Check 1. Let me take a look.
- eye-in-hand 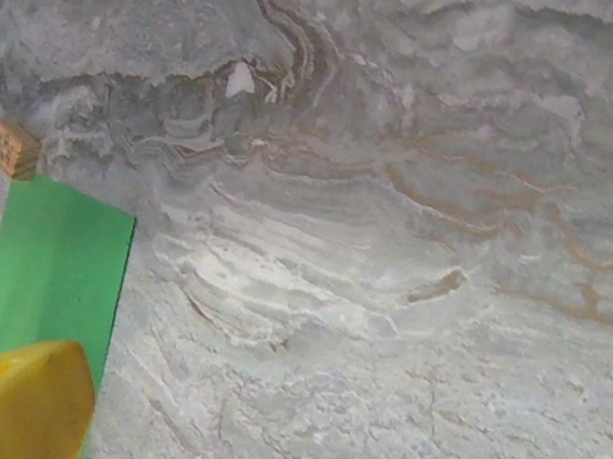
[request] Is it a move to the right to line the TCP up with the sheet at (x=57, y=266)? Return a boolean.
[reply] False
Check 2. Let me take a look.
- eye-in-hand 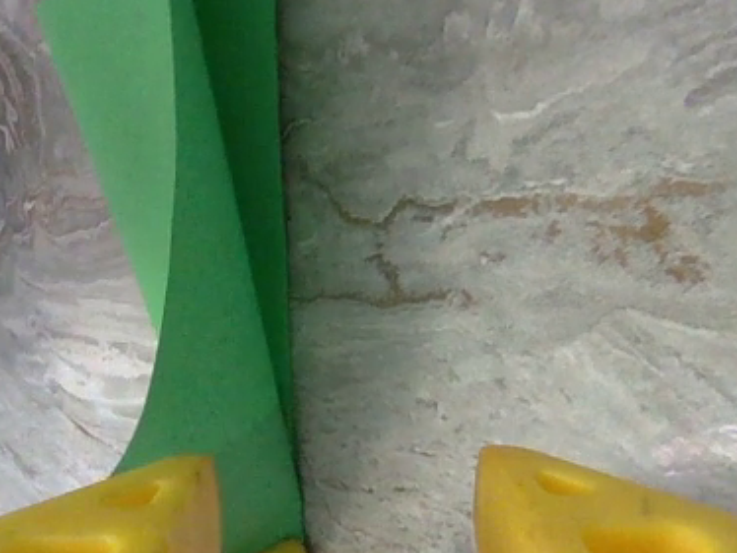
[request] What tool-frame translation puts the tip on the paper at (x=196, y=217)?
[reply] Left 1.0 inches, then up 0.4 inches, then forward 2.1 inches
